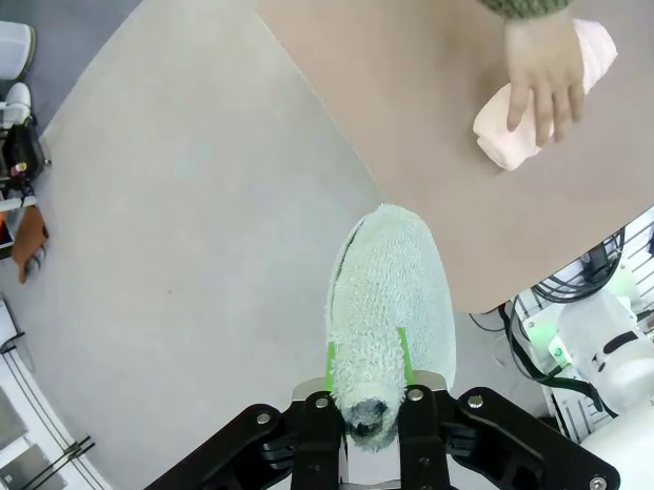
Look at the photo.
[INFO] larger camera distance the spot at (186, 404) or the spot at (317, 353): the spot at (186, 404)
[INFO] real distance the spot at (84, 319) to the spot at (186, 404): 0.86 m
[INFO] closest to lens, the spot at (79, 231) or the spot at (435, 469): the spot at (435, 469)
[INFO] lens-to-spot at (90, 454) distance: 2.45 m
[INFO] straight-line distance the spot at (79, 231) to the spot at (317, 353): 1.52 m
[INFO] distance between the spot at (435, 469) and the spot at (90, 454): 3.58 m
